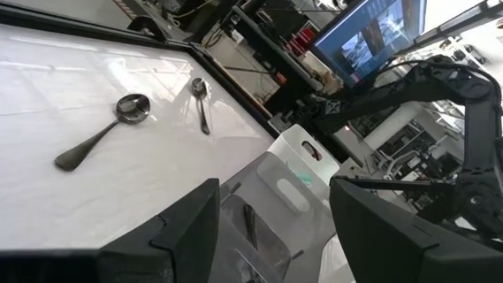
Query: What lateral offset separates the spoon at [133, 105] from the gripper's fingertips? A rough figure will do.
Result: 16cm left.
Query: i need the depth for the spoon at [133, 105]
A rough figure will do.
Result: 37cm from the camera.
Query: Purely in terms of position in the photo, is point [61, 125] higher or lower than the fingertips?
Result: Point [61, 125] is higher in the photo.
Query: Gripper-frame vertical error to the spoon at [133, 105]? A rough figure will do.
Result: The gripper should go 3cm down.
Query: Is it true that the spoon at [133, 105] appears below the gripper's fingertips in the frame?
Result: No.
